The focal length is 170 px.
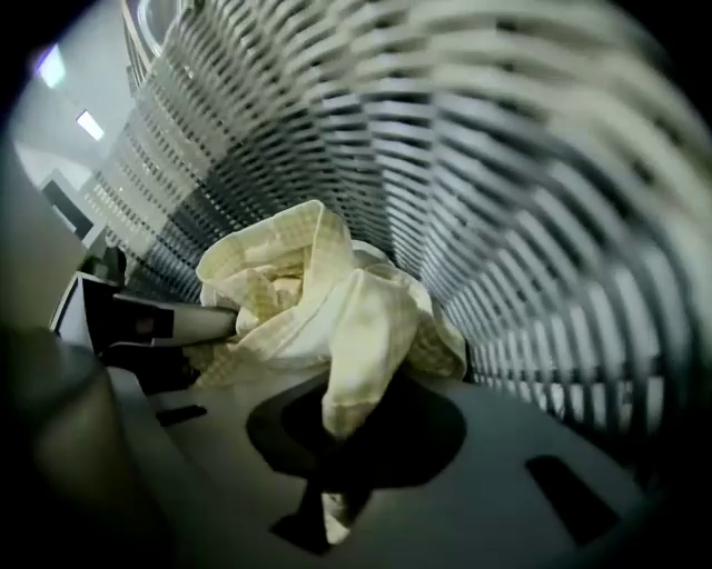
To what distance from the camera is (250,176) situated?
0.138m

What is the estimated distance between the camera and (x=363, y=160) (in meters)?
0.095

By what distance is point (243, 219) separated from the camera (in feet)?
0.606

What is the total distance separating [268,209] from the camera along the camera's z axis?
6.95 inches

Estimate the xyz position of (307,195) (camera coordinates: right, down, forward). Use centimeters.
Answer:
(-5.6, -9.0, 15.6)

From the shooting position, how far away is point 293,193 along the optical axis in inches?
6.18

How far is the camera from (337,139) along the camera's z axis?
8.8cm

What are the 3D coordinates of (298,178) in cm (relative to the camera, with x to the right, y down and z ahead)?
(-6.0, -9.9, 13.8)

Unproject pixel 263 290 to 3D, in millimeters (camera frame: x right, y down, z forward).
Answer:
(-81, 6, 126)

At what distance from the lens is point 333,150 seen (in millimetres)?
99

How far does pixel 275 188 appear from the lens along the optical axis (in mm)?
153

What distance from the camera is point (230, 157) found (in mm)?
115
